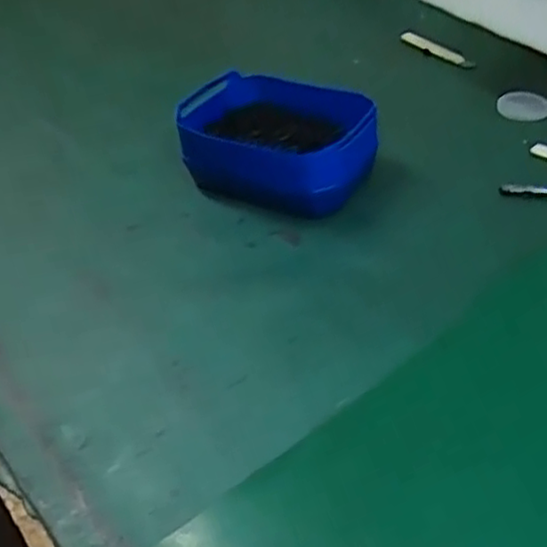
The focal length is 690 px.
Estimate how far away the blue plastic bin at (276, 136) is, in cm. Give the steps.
Opposite edges: (175, 122), (375, 158)
Physical span: about 22.5 cm
Span in pixels = sqrt((375 - 175)^2 + (158 - 122)^2) = 203 px
Depth = focal length * physical span / span in pixels = 690 * 22.5 / 203 = 76.5 cm
